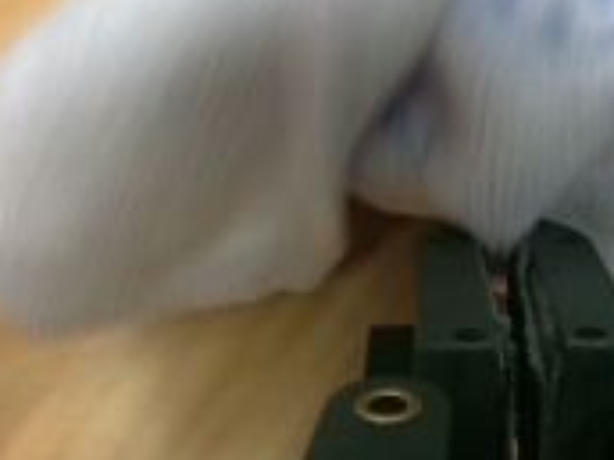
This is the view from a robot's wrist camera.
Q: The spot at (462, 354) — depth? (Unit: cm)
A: About 8.2 cm from the camera.
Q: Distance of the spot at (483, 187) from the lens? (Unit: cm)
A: It's about 10.7 cm away.
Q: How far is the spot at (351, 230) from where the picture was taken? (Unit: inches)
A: It's roughly 6.4 in from the lens.
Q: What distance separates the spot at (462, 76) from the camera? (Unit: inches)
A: Around 4.2 in.
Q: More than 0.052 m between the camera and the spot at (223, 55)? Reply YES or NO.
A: YES
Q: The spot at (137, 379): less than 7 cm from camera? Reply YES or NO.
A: NO
